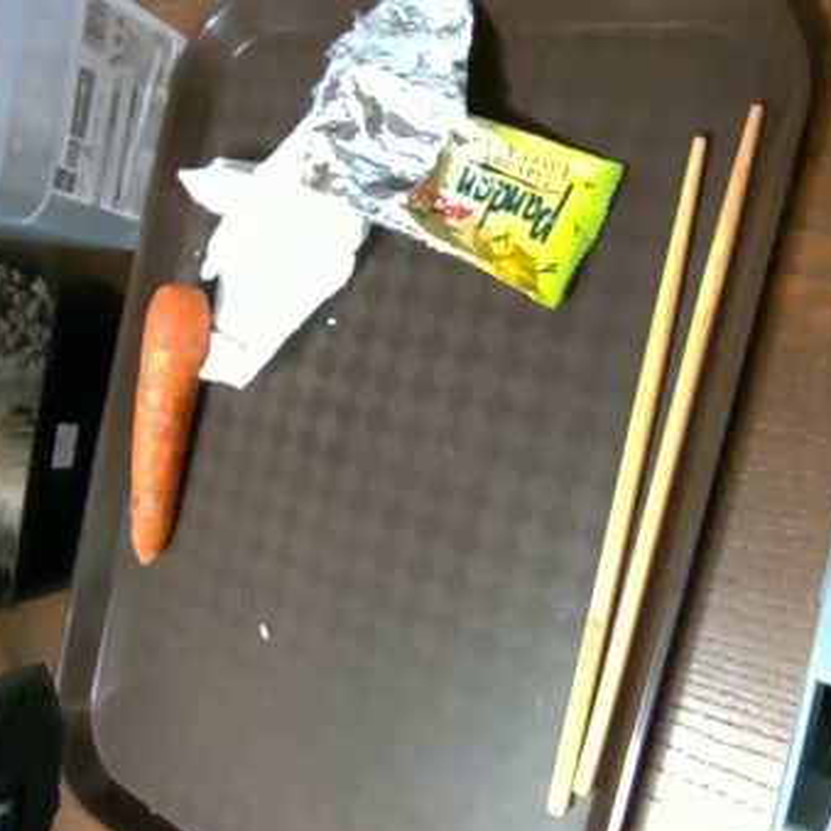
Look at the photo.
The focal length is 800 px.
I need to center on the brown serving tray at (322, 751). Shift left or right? To center on the brown serving tray at (322, 751), the arm must translate left.
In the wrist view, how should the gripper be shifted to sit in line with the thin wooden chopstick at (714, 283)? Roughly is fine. Pointing the fingers straight at the thin wooden chopstick at (714, 283) calls for a shift of 74mm right and 9mm up.
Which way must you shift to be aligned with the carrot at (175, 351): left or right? The carrot at (175, 351) is positioned to the gripper's left.
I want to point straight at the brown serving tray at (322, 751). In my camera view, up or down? Seen from the hand camera, aiming at the brown serving tray at (322, 751) calls for a shift down.
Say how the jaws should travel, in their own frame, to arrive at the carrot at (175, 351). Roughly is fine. The hand-frame displacement from the fingertips to the carrot at (175, 351) is 145mm left, 45mm down and 276mm forward.
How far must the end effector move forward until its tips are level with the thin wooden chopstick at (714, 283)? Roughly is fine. Projected onto the approach axis, the distance from the fingertips to the thin wooden chopstick at (714, 283) comes to 188mm.
